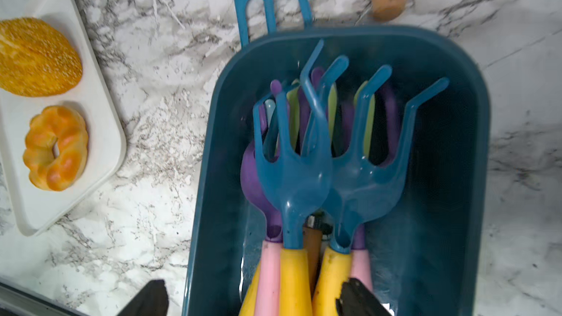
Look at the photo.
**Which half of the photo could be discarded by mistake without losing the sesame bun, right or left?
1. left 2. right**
2

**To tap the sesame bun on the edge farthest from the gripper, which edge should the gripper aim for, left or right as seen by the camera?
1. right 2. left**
2

